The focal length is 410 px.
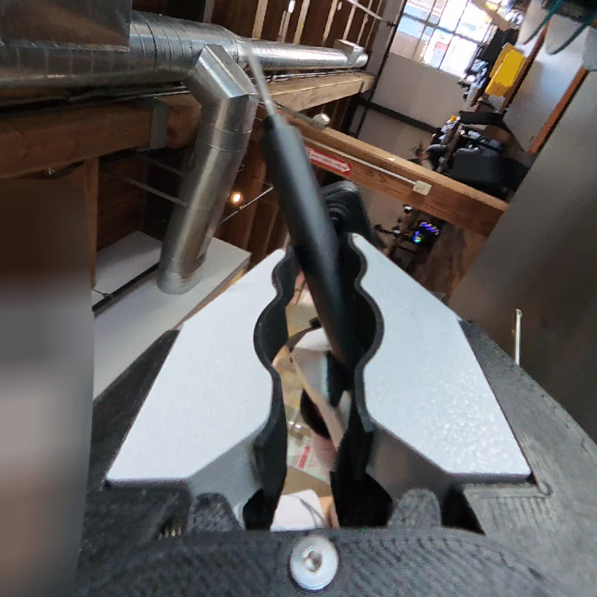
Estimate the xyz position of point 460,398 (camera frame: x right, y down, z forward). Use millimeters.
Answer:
(31, 19, 76)

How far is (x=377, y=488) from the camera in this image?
0.194 meters

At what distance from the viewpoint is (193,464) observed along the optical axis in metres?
0.068

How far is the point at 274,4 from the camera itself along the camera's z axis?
4.228 meters

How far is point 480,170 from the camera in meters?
2.484

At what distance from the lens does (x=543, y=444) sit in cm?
6.7

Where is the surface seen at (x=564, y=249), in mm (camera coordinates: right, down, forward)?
(146, -27, 211)

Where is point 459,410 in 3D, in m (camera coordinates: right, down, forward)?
(0.030, 0.020, 0.074)

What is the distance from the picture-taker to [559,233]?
0.226m

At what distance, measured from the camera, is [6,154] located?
1.824m

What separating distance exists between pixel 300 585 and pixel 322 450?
0.284 metres

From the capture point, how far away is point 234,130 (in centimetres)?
275.3

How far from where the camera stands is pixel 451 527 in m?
0.064

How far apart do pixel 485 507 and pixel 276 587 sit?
0.104 ft
